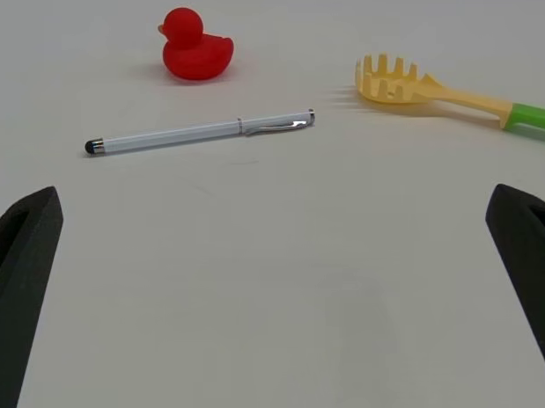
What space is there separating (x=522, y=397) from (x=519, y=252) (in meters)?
0.126

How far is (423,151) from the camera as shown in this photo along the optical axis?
339 mm

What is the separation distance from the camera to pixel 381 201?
30.1 cm

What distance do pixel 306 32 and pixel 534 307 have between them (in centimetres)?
39.9

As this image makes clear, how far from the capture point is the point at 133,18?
493mm

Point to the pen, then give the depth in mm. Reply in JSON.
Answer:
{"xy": [201, 133], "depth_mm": 343}

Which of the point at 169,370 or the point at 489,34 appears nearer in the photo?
the point at 169,370

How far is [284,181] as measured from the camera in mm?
314

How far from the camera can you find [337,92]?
1.287 ft

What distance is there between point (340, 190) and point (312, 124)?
0.068 m

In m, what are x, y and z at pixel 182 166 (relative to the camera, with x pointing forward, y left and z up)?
(0.323, 0.052, 0.021)

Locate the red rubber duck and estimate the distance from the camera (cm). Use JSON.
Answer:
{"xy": [194, 48], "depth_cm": 39.3}

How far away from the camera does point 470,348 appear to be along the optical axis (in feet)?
0.752

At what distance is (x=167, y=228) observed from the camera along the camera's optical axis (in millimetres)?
282

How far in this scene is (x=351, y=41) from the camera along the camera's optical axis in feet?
1.500

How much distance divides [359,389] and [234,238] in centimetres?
9.7

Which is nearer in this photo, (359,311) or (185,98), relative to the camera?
(359,311)

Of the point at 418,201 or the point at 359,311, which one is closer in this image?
the point at 359,311

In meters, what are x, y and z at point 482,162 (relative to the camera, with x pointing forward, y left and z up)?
(0.332, -0.119, 0.024)
